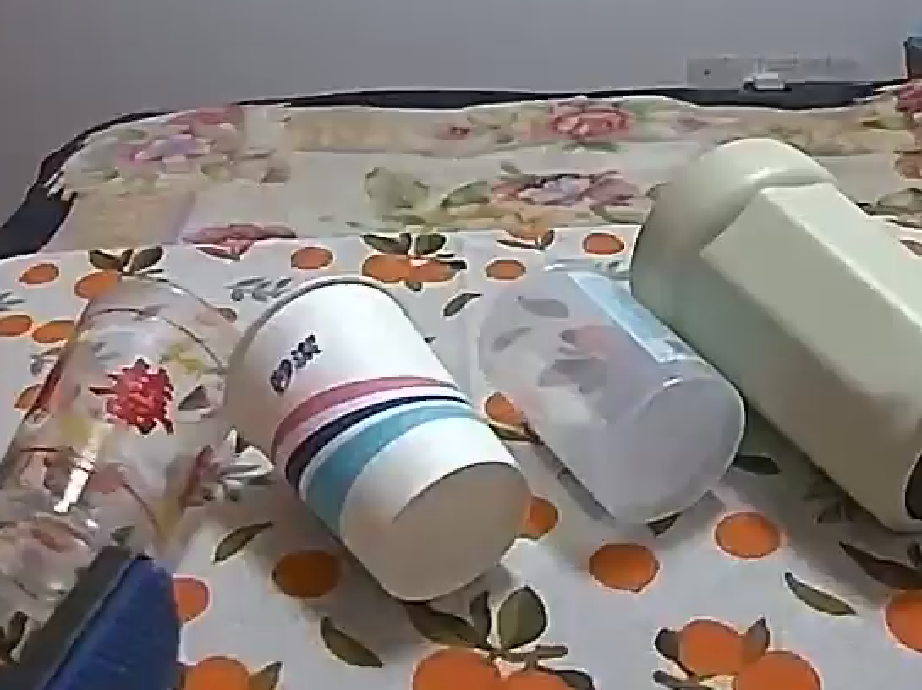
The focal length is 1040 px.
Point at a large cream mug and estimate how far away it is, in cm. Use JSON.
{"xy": [831, 317], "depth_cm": 30.9}
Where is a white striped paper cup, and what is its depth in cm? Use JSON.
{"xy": [383, 437], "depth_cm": 27.2}
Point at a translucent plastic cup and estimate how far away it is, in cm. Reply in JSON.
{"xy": [606, 388], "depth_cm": 30.7}
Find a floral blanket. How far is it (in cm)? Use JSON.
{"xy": [576, 147], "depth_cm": 136.8}
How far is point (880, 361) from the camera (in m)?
0.293
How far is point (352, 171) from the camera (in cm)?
127.3
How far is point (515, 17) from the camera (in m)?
2.214
